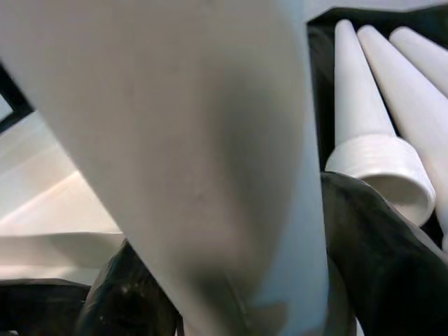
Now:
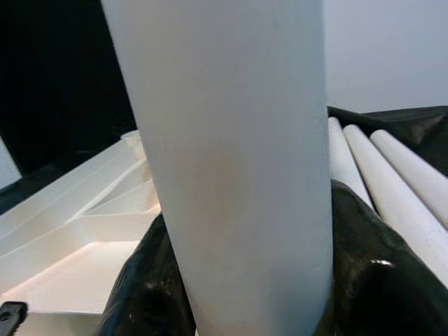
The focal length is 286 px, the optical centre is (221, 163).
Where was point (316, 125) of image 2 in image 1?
moved
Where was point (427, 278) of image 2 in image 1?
on the gripper
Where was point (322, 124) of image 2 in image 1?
moved
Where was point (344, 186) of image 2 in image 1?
on the gripper
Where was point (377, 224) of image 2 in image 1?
on the gripper
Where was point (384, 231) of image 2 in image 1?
on the gripper
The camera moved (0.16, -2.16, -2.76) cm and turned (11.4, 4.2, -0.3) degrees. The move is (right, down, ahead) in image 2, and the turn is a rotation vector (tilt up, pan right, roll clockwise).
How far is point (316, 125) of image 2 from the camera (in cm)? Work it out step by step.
Same point in image 1: it moved, so can't triangulate
Depth by eye ~ 5.5 cm
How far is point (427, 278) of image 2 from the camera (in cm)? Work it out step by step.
Same point in image 1: it moves with the camera, so can't triangulate
Depth by eye ~ 5.4 cm
